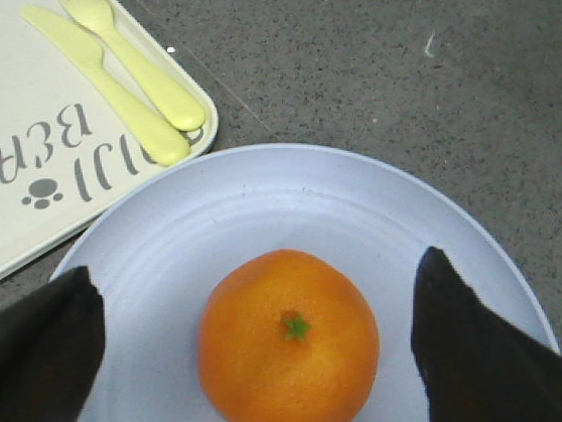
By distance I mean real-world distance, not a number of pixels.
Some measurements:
Can you estimate how far the point at (280, 56) is from the point at (411, 16)? A rough figure will do.
=> 0.10m
Distance from camera: which is greater, the point at (326, 337) or the point at (470, 365)?
=> the point at (326, 337)
If I'm looking through this camera, how far away is the point at (214, 47)? A rough figure will do.
=> 0.33m
What distance is the point at (411, 16) from the camera at? A rough figure will do.
=> 0.36m
If I'm looking through this camera, how far away is the point at (280, 56)? A rough figure will do.
=> 0.33m
How far is the point at (436, 268) from where the picture was taken? A rough figure will do.
=> 0.11m
What distance is the point at (260, 207) from the camera at? A rough figure will do.
=> 0.26m
